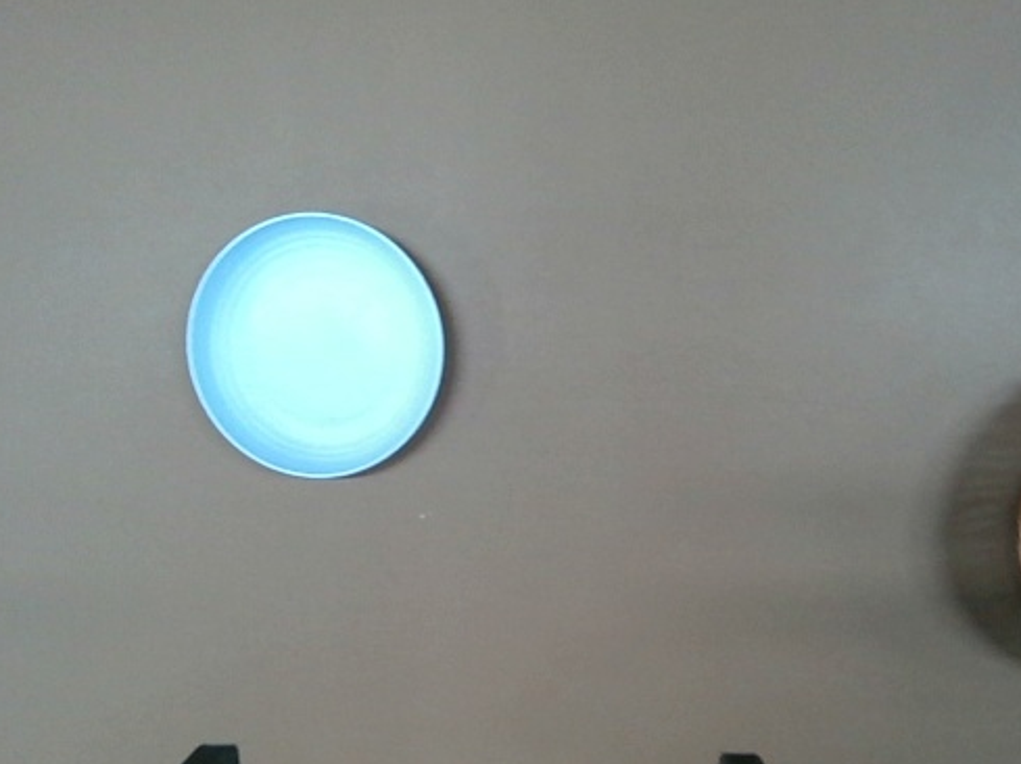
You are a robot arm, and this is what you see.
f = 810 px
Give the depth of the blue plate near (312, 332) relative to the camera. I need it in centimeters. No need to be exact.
about 63 cm
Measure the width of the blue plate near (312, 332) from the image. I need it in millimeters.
about 198 mm
